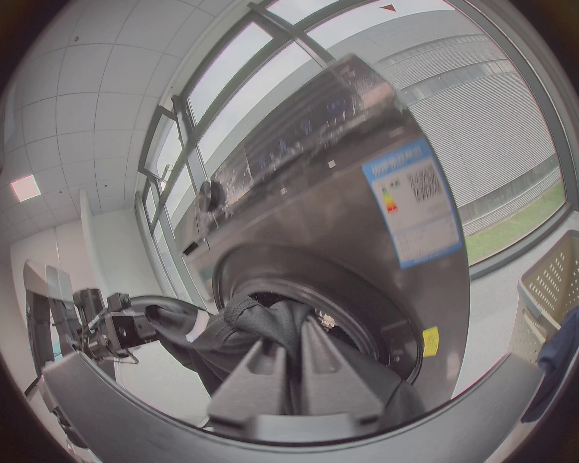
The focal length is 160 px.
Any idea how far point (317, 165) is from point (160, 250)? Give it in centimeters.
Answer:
397.7 centimeters
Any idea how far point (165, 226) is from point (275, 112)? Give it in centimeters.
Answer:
306.3 centimeters
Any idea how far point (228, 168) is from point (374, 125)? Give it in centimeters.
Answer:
20.4 centimeters
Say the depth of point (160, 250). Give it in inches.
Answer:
About 111.9 inches.
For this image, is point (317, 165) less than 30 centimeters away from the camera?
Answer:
Yes.
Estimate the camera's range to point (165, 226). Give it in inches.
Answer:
I'd say 91.1 inches.
